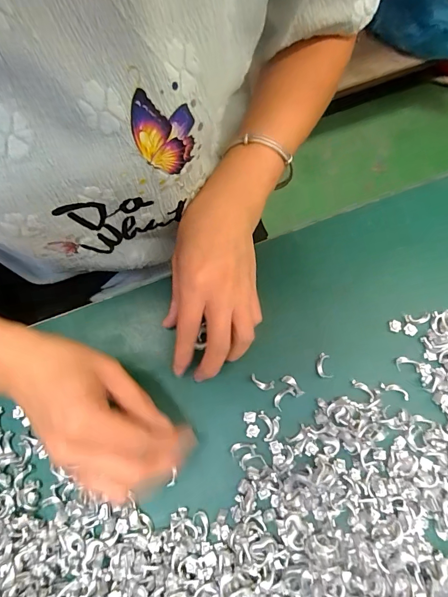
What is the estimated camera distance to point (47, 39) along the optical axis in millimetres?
167

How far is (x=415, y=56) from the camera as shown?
0.93 metres

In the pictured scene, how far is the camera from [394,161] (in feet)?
3.90

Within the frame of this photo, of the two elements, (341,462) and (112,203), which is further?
(341,462)

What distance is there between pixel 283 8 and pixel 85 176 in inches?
7.32

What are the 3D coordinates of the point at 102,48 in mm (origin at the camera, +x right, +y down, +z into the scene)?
(-58, -120, 176)

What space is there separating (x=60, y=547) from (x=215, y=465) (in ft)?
0.41

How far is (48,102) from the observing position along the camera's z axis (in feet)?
0.60

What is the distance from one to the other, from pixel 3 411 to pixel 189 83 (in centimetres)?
28.1

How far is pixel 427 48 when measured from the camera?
0.91m

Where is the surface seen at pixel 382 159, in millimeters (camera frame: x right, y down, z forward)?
(516, -452, 1185)

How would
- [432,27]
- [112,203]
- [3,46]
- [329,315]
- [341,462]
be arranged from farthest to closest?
1. [432,27]
2. [329,315]
3. [341,462]
4. [112,203]
5. [3,46]

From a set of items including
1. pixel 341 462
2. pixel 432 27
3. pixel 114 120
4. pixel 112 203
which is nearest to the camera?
pixel 114 120

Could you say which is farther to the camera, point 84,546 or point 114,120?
point 84,546

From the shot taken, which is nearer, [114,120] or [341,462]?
[114,120]

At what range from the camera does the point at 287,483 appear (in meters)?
0.27

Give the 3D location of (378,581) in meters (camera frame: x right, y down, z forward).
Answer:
(0.101, 0.186, 0.242)

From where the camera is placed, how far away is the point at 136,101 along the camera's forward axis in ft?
0.62

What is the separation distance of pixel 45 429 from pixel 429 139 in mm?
1373

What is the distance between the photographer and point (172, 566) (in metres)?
0.26

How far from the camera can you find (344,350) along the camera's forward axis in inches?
11.70

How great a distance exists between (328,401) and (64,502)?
214 millimetres

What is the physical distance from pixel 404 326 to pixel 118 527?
0.870ft
